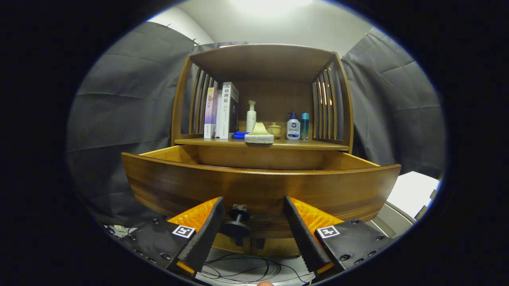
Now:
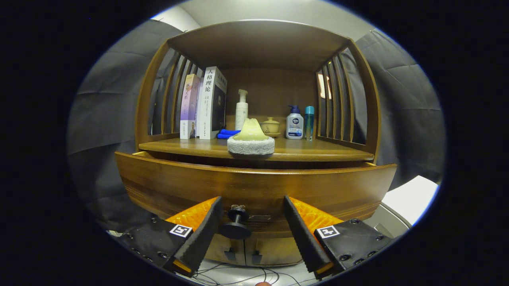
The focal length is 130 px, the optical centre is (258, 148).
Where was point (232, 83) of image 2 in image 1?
[243, 95]
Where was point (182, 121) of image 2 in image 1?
[206, 125]
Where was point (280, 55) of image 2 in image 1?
[281, 71]
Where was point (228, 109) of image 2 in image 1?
[240, 116]
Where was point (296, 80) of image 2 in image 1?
[295, 91]
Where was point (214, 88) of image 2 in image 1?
[230, 99]
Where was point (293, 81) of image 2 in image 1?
[292, 92]
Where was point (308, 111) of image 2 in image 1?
[304, 117]
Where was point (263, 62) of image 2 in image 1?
[267, 77]
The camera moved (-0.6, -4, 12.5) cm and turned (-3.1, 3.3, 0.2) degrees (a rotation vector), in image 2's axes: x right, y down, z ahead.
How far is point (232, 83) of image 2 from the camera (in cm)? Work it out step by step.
Same point in image 1: (243, 95)
Lens distortion: too large to triangulate
Depth by eye ≈ 51.4 cm
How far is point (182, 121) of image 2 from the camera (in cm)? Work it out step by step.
Same point in image 1: (206, 125)
Lens distortion: too large to triangulate
Depth by eye ≈ 33.8 cm
